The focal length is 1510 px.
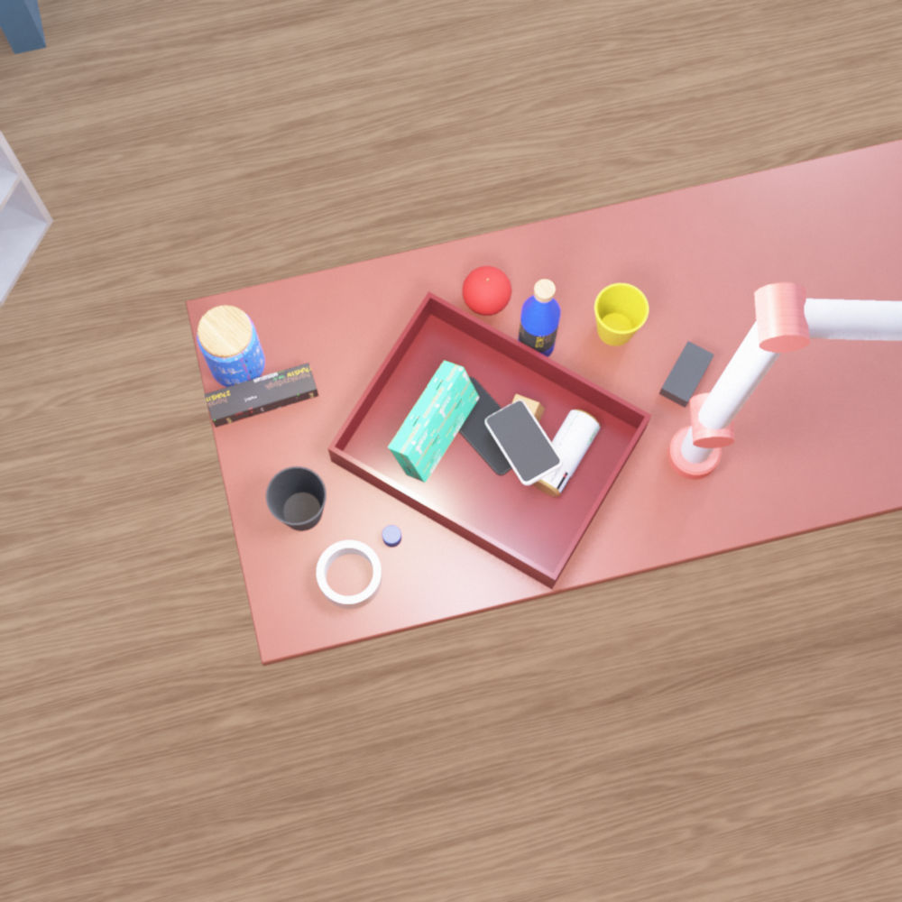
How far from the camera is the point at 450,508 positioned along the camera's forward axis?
235.3 centimetres

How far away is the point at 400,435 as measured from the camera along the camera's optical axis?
2.281 meters

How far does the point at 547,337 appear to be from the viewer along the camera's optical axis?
2.328 m

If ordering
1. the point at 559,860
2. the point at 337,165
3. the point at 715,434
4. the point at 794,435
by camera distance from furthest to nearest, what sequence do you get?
the point at 337,165 > the point at 559,860 > the point at 794,435 > the point at 715,434

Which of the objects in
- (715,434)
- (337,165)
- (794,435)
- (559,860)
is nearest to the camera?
(715,434)

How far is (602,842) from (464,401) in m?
1.192

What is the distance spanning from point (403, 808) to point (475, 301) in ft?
4.016

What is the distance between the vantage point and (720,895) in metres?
3.069

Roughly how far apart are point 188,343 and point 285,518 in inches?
45.73

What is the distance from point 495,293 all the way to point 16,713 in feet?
4.896

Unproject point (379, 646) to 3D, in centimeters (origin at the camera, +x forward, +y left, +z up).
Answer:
(321.1, 15.3, -41.6)

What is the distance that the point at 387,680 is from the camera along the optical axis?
10.468ft

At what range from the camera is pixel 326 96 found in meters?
3.578

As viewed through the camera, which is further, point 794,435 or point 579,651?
point 579,651

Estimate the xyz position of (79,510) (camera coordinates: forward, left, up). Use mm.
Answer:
(3294, 810, -129)

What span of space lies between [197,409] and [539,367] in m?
1.204

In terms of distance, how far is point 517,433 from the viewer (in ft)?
7.565

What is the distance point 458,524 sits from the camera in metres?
2.274

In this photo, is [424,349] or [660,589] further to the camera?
[660,589]

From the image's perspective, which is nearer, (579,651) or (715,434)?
(715,434)

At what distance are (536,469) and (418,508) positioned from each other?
20.0 cm

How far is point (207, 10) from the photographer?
3.643 m

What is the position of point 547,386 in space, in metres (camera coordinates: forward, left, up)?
(2.409, -0.153, 0.103)
